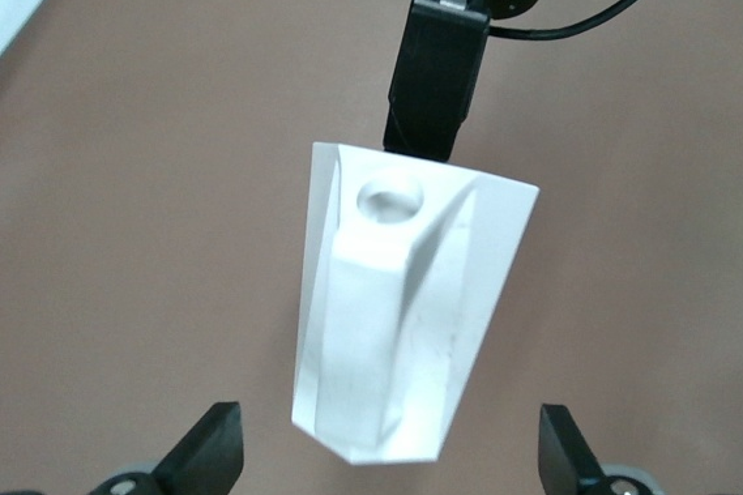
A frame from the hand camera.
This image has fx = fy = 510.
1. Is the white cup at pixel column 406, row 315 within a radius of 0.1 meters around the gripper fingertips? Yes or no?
Yes
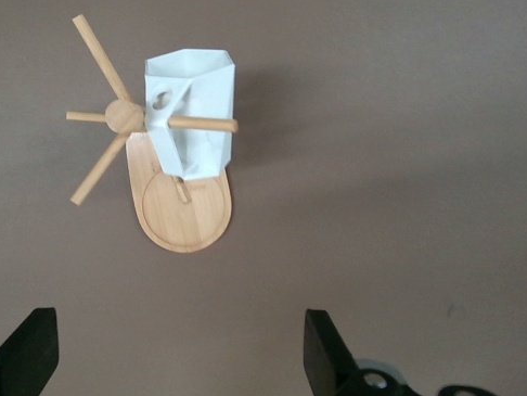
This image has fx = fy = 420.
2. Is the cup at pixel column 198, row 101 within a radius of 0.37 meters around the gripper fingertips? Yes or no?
Yes
